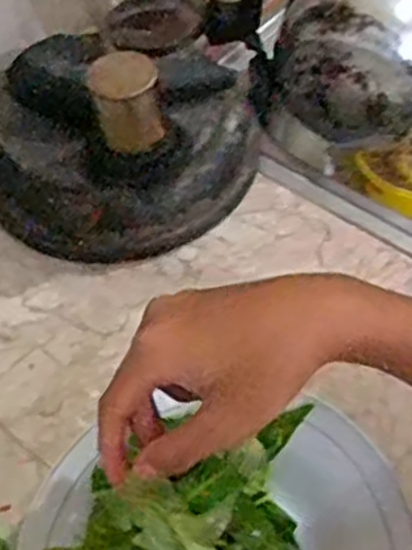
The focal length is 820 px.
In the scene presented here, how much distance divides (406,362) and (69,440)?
25.6 cm

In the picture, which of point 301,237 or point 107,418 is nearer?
point 107,418

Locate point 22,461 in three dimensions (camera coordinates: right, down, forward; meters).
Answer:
(-0.119, 0.120, 0.557)

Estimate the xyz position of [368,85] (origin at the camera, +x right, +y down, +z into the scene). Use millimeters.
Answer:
(134, -156, 656)

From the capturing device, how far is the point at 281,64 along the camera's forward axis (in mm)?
691

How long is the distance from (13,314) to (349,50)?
1.091ft

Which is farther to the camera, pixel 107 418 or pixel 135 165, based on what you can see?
pixel 135 165

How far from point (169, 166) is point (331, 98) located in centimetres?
17.4

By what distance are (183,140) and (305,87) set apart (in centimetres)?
14.1

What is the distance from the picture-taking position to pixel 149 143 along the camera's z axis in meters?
0.592

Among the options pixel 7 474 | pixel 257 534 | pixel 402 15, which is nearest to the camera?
pixel 257 534

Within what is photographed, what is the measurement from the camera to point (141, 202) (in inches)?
24.10

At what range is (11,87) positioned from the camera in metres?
0.638

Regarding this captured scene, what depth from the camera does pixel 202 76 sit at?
0.633 m

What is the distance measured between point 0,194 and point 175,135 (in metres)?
0.151

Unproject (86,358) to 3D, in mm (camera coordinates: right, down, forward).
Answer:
(-84, 58, 596)

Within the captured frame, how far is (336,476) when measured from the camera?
498mm

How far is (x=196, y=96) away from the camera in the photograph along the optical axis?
0.629 meters

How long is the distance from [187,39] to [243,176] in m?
0.125

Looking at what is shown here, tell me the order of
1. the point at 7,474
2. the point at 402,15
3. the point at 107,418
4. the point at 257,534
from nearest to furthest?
the point at 107,418
the point at 257,534
the point at 7,474
the point at 402,15

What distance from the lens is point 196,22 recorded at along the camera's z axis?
2.166ft

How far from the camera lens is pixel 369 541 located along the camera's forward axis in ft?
1.557
